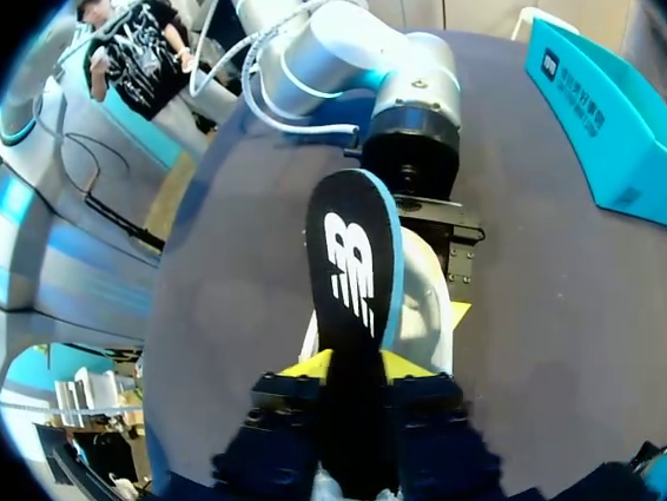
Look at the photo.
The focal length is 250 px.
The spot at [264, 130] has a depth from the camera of 381 millimeters.
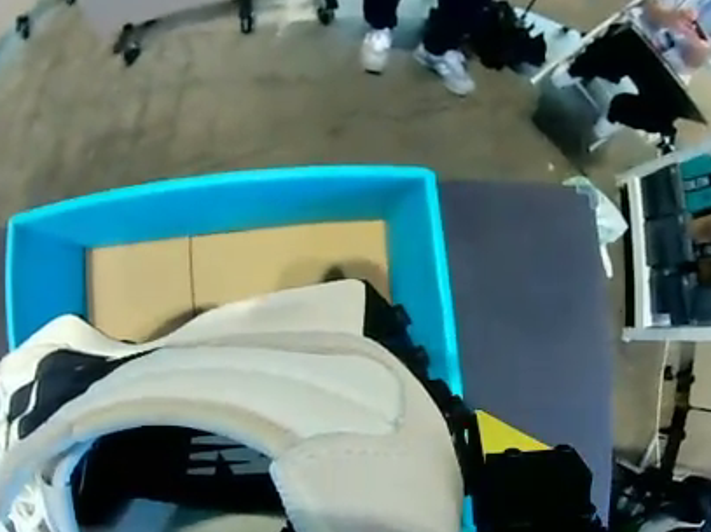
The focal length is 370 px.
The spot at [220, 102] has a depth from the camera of 1191 millimeters.
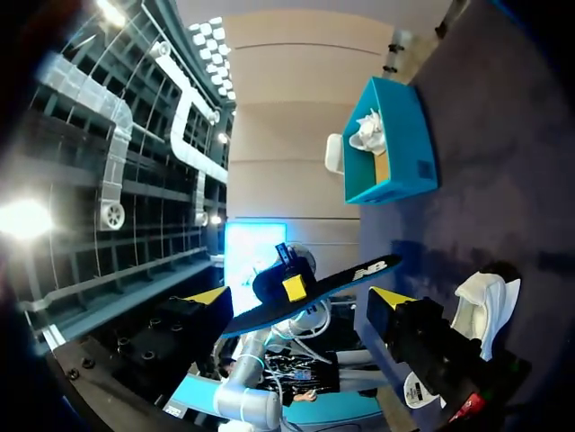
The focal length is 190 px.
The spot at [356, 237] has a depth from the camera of 2134 millimeters.
